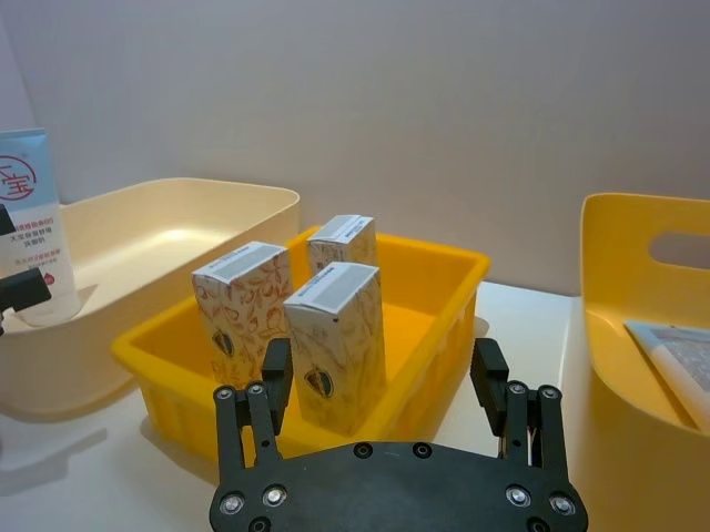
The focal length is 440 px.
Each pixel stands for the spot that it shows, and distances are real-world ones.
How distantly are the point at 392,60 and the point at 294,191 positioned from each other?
19.9cm

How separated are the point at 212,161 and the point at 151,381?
1.379 ft

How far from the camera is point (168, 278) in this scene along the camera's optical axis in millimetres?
336

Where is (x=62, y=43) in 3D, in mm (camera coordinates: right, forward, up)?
(-430, 630, 325)

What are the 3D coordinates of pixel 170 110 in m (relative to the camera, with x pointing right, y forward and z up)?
(-0.255, 0.592, 0.213)

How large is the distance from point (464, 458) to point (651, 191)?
1.228ft

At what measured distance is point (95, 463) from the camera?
0.274m

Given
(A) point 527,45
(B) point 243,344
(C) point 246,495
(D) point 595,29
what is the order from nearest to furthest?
(C) point 246,495, (B) point 243,344, (D) point 595,29, (A) point 527,45

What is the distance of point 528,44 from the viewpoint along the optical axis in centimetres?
38.0

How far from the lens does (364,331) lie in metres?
0.263

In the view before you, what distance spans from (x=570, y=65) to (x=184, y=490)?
435mm

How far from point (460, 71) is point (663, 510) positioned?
1.230 ft

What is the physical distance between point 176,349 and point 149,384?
0.199 feet

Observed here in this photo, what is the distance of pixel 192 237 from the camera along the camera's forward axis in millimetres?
606

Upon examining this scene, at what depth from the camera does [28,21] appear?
0.643m

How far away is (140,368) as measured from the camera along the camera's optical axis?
24.6 cm

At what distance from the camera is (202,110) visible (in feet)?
1.858

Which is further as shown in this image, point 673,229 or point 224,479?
point 673,229

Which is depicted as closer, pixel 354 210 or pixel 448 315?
pixel 448 315

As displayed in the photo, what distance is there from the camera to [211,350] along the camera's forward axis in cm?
30.6

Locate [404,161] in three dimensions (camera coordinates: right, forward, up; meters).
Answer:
(0.051, 0.473, 0.114)

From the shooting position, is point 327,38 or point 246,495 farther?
point 327,38

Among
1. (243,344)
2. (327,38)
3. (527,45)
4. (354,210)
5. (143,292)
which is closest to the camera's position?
(243,344)
